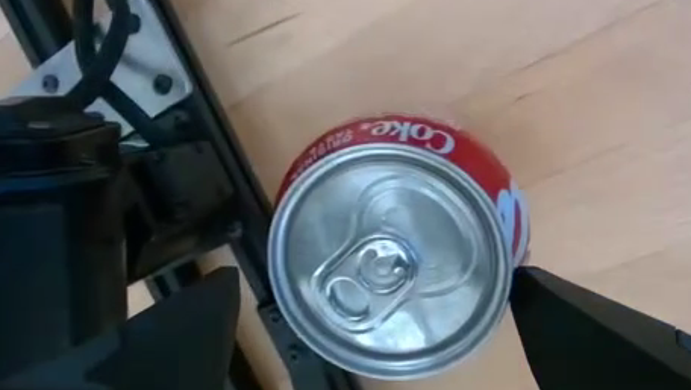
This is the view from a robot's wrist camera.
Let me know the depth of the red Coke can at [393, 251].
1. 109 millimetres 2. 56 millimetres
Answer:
1
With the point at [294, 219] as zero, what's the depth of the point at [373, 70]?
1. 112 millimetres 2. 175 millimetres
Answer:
1
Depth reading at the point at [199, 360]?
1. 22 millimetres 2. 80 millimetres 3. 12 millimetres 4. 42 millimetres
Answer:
2
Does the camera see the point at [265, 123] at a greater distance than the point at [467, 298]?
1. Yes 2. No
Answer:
1
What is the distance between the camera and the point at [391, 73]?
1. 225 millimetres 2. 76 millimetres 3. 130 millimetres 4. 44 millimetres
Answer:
1
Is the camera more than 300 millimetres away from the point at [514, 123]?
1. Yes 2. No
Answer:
2
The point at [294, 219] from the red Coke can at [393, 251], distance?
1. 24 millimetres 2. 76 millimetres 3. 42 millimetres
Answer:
1
